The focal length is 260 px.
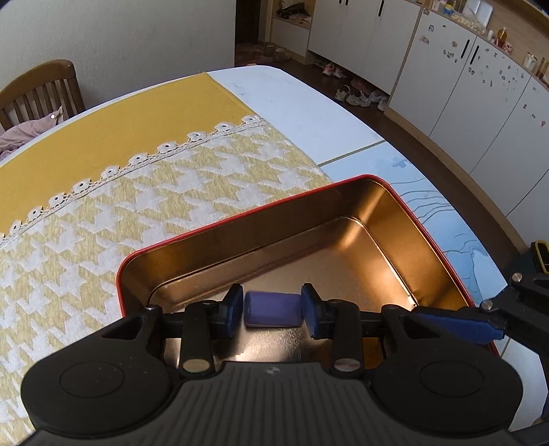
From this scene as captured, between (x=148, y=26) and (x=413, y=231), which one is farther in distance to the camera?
(x=148, y=26)

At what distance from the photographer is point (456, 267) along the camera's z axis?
0.210m

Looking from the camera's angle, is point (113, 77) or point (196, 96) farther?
point (113, 77)

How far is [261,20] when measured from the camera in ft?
7.071

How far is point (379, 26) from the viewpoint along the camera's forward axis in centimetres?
131.3

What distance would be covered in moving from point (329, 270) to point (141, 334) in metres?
0.147

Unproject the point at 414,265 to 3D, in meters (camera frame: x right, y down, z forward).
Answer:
(0.104, 0.027, 0.166)

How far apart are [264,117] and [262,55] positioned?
2.416 meters

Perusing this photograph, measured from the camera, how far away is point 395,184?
10.34 inches

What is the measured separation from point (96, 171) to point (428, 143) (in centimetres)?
192.8

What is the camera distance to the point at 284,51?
2.128 m

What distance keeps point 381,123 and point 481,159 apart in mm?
780

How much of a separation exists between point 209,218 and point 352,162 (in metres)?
0.169

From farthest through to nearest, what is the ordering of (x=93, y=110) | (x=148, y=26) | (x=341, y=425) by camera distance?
(x=148, y=26) > (x=93, y=110) > (x=341, y=425)

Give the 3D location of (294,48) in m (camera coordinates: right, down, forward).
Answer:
(0.223, -1.830, 2.144)

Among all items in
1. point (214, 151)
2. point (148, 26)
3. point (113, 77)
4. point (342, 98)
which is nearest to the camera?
point (214, 151)

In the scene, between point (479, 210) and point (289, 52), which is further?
point (289, 52)

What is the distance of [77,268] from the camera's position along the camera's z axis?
0.564 ft

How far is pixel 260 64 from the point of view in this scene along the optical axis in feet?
6.624

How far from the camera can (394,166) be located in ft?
0.917

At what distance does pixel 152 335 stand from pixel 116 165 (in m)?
0.231

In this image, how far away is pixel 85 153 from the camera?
0.244m

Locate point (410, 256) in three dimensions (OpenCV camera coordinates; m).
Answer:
(0.101, 0.021, 0.168)
